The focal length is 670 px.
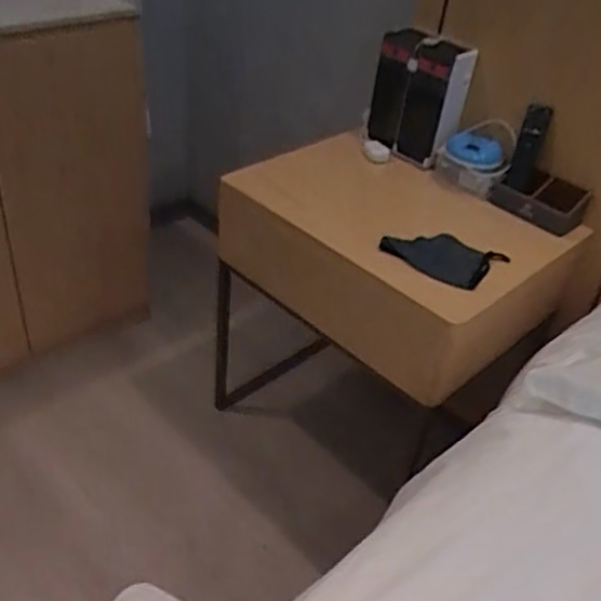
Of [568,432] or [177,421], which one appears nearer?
[568,432]

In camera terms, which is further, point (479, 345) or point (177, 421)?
point (177, 421)

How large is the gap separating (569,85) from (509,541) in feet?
3.154

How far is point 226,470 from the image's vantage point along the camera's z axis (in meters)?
1.489

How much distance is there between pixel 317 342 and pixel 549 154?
0.661 metres

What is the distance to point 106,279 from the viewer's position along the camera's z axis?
4.409ft

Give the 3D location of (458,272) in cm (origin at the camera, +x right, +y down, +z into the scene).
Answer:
(25.6, -4.4, 108.6)

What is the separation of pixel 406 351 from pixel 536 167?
48.8 centimetres

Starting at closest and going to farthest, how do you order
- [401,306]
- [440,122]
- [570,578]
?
[570,578]
[401,306]
[440,122]

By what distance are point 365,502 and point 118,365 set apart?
2.109 ft

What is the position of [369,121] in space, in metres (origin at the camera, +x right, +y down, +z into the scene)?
(0.158, -0.412, 1.547)

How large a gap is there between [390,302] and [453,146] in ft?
1.461

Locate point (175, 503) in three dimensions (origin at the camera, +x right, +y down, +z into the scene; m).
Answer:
(-0.268, 0.435, 1.420)

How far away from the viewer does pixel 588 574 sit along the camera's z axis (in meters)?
0.668

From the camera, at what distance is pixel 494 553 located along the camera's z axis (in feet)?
2.188

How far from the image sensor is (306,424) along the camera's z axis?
1.529 meters

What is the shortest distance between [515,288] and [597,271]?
302 millimetres

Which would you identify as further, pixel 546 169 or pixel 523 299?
pixel 546 169

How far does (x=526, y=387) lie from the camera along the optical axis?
89.9 cm

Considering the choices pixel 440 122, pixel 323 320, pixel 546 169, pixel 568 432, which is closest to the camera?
pixel 568 432

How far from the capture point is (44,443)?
143.4 cm

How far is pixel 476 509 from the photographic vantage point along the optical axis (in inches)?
27.86

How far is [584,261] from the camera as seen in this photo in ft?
4.122
